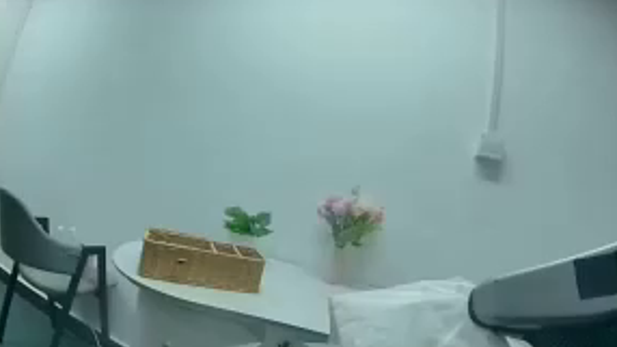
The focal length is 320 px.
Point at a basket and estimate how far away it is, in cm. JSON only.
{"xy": [199, 261], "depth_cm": 78.8}
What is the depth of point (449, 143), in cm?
116.0
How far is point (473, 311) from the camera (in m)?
0.168
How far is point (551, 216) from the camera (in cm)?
102.5
